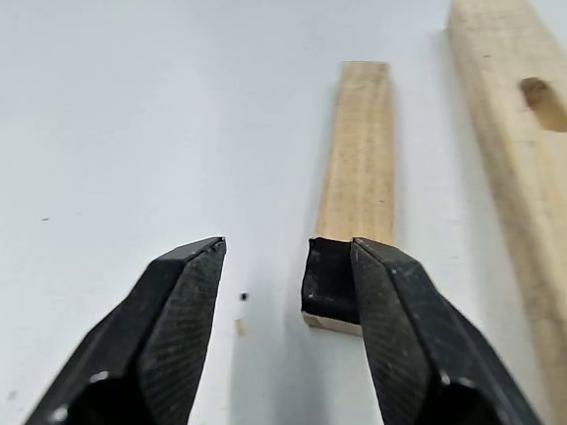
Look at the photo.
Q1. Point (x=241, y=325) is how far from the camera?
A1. Approximately 0.11 m.

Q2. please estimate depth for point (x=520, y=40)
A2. Approximately 0.15 m.

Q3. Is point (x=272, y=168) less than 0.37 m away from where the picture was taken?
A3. Yes.

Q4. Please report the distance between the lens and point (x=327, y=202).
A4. Approximately 0.12 m.

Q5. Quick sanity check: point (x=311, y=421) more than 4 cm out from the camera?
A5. Yes.

